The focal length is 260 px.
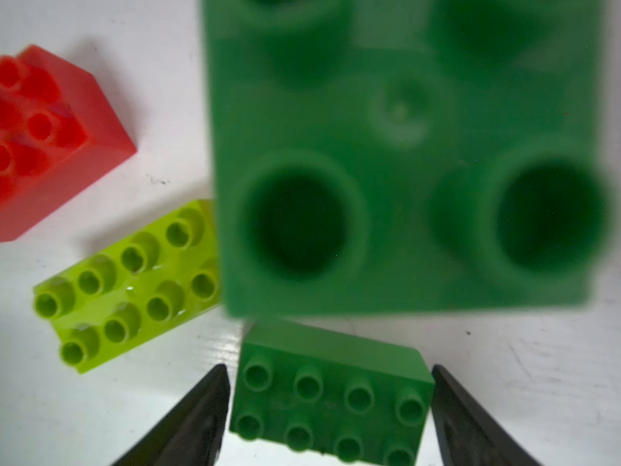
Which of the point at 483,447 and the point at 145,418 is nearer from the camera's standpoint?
the point at 483,447

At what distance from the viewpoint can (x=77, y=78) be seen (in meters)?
0.09

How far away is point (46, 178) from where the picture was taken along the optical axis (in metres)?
0.09

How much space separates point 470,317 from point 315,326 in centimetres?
6.1

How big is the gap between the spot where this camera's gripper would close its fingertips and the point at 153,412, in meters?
0.08

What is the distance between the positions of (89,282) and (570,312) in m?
0.17

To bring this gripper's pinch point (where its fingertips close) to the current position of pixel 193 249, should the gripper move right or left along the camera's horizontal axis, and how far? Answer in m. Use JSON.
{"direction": "left", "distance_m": 0.043}

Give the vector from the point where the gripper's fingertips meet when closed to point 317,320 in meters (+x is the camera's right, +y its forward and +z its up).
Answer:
(-0.003, 0.008, 0.018)

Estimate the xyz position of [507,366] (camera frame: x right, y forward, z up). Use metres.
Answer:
(0.078, 0.099, -0.049)

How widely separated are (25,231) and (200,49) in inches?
3.81

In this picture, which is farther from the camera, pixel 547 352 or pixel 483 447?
pixel 547 352

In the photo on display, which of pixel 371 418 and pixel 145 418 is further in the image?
pixel 145 418

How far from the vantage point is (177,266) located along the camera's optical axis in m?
0.09

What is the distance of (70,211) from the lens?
4.30 inches

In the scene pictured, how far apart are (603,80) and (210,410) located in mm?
166

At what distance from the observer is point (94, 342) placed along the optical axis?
0.09m

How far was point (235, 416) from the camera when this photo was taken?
3.37 inches

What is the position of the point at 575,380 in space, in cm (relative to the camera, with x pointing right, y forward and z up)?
(10.5, 9.7, -5.4)

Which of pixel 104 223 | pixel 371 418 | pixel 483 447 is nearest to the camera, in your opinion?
pixel 483 447

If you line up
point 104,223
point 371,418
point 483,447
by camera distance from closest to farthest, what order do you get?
1. point 483,447
2. point 371,418
3. point 104,223

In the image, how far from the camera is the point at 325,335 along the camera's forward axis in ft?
0.32

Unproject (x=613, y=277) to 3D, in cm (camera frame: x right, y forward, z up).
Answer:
(11.5, 9.2, -1.6)

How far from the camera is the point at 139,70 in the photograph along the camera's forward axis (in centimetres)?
10.0

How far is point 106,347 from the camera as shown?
0.09 m

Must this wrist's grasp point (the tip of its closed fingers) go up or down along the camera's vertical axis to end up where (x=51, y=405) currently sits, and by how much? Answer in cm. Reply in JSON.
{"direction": "down", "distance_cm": 1.9}

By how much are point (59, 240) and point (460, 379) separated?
0.17 metres

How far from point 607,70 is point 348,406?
0.14 m
